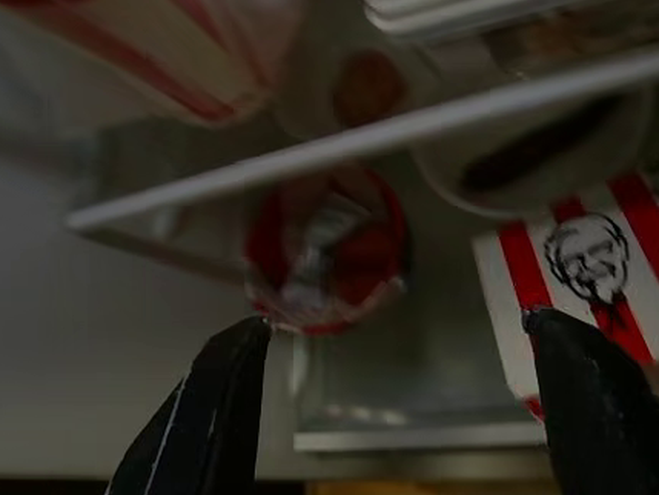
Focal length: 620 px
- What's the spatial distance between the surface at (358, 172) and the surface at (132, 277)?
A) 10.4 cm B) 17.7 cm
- B) 17.7 cm
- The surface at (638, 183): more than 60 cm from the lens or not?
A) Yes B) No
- B) No
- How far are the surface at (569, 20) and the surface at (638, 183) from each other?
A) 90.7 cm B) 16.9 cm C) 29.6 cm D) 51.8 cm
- B) 16.9 cm
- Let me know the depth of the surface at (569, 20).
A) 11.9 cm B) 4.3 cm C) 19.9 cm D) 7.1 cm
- C) 19.9 cm
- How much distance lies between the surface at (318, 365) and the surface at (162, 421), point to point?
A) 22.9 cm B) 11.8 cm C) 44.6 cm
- C) 44.6 cm
